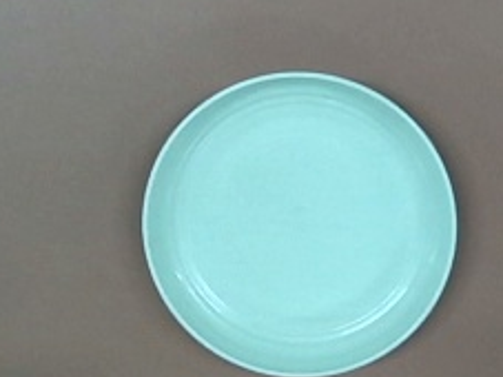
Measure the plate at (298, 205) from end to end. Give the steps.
Physical size ~ 19.9 cm
Opposite edges: (142, 223), (455, 223)
Size in the image = 455 - 142 = 313 px
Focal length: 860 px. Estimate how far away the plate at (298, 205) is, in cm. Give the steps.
Distance from the camera = focal length * physical size / size in the image = 860 * 19.9 / 313 = 54.7 cm
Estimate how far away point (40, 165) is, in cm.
56.3
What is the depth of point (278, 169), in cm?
55.6
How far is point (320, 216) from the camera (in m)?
0.562
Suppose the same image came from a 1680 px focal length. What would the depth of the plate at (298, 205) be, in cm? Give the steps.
Distance from the camera = focal length * physical size / size in the image = 1680 * 19.9 / 313 = 106.8 cm
